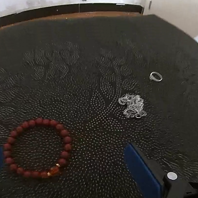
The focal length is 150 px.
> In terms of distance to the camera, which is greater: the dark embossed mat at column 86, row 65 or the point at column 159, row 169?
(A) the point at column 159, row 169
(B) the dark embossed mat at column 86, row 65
(B)
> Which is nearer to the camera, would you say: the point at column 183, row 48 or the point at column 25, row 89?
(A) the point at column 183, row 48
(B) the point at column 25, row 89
(B)
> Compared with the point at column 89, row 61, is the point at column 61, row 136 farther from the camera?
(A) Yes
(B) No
(B)
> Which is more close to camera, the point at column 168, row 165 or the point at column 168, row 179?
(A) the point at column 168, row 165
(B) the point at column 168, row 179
(B)
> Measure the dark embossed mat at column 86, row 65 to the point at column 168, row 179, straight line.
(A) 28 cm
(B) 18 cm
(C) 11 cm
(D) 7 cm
(B)
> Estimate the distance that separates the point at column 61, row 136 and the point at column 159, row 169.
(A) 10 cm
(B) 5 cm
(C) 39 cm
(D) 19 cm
(A)
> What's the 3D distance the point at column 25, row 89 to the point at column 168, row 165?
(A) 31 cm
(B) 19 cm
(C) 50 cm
(B)
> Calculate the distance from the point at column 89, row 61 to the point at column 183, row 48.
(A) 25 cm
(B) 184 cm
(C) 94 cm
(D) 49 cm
(A)
